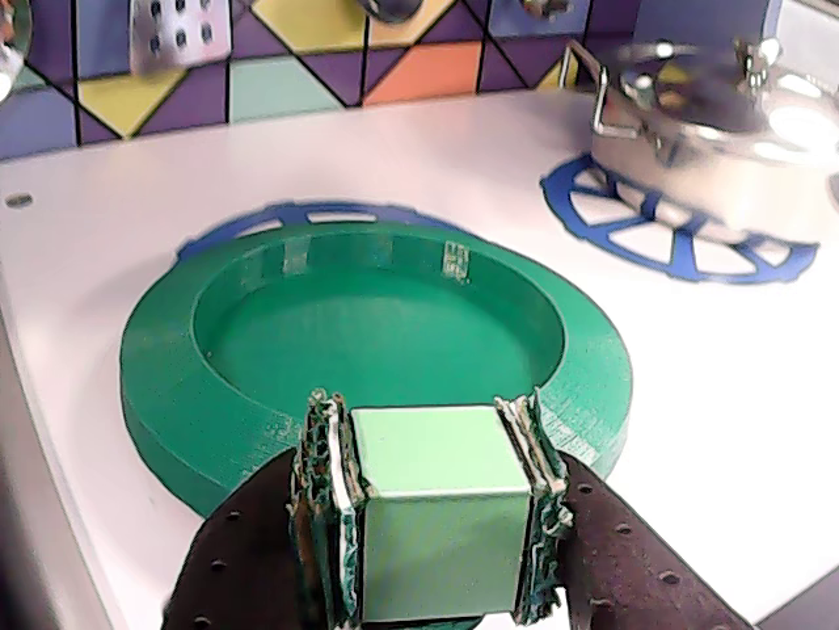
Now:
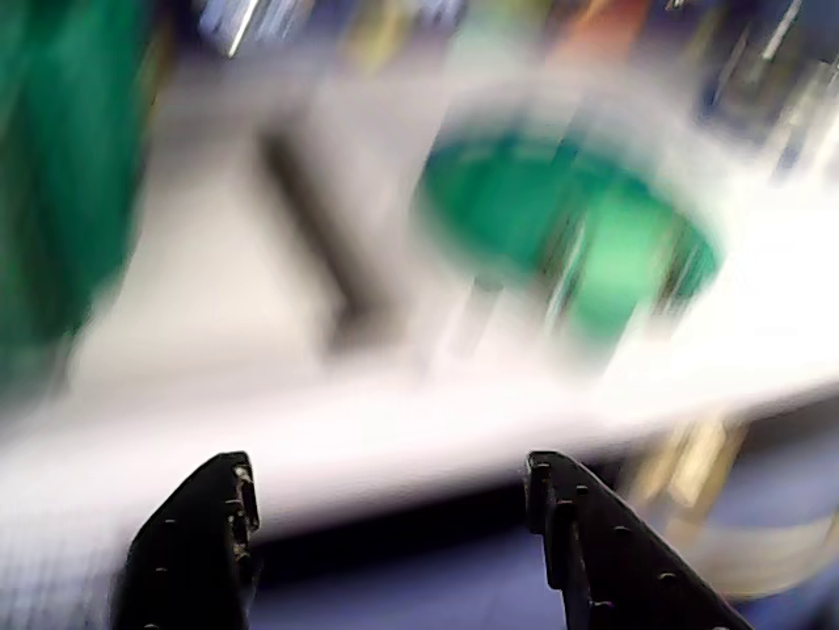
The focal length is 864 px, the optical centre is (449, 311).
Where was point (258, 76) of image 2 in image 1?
out of view
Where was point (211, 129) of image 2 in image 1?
out of view
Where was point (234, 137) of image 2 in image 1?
out of view
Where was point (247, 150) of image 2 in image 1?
out of view
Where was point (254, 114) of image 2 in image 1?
out of view
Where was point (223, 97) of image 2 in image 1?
out of view
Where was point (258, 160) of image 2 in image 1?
out of view
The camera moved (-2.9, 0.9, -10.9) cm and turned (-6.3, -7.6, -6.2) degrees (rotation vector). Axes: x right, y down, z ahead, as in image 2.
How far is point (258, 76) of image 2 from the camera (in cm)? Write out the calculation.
In image 1: out of view, so can't triangulate
Estimated depth ≈ 43.3 cm
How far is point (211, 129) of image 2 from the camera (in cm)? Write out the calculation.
In image 1: out of view, so can't triangulate
Estimated depth ≈ 39.0 cm
